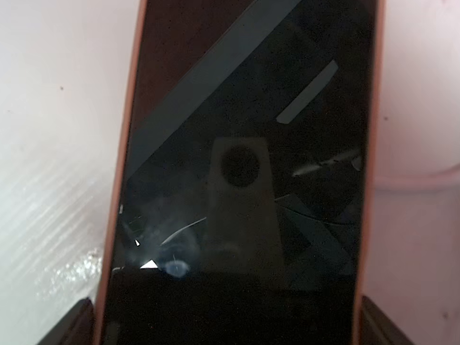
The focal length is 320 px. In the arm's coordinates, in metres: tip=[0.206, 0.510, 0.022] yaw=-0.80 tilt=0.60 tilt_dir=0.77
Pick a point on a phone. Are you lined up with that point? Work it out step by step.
Phone: pixel (228, 327)
Going straight down, the gripper lands at: (219, 316)
Offset right in the image ≈ 0.002 m
Offset up in the image ≈ 0.001 m
Image right, in the arm's axes = (cos(yaw), sin(yaw)) = (cos(-0.80), sin(-0.80)) = (0.697, -0.717)
Image up, in the arm's axes = (-sin(yaw), cos(yaw)) = (0.717, 0.697)
Move = offset right * image right + offset up * image up = 0.002 * (0.697, -0.717) + 0.001 * (0.717, 0.697) = (0.002, -0.001) m
New position = tip + move = (0.206, 0.510) + (0.002, -0.001) = (0.208, 0.509) m
Length of the move = sqrt(0.002^2 + (-0.001)^2) = 0.002 m
Lined up (within 0.02 m)? 0.002 < 0.02, so yes
